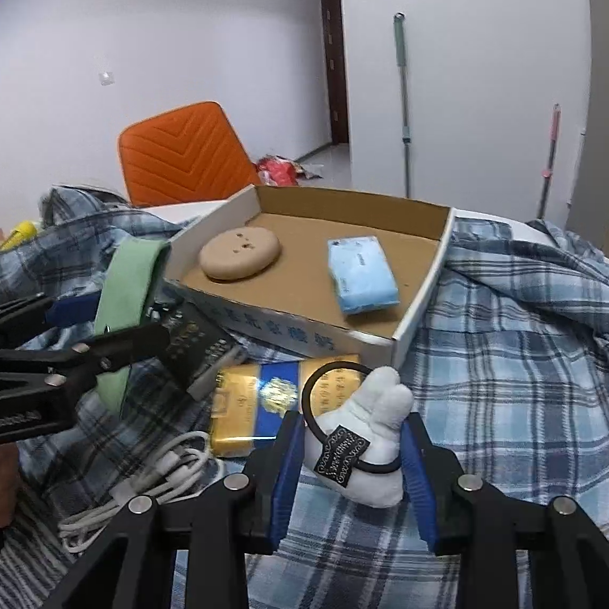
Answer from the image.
Teleop here, how wide is the light blue tissue pack so I can set the jaws? 4.1 cm
Hey, which is nearer the camera, the shallow cardboard box or the plaid cloth? The plaid cloth
What's the depth to the light blue tissue pack? 22.7 cm
